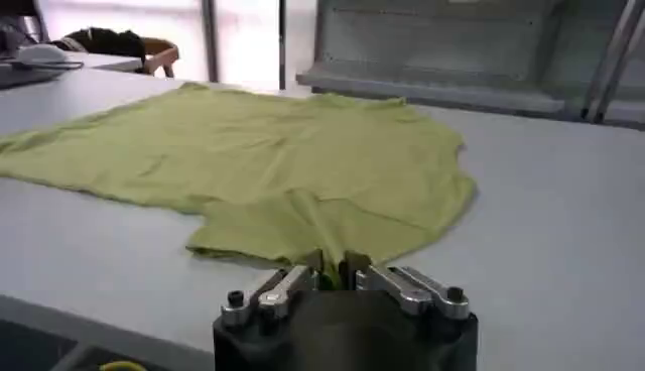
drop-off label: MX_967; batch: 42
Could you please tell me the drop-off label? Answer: MX_967
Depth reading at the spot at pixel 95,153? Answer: Around 37.6 centimetres
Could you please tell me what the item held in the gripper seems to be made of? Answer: It seems to be made of soft fabric.
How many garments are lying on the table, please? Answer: Just one.
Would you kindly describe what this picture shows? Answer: A black and silver gripper is pinching the edge of a yellow-green shirt spread out on a white table, with a chair and a grey shelf-like structure in the background.
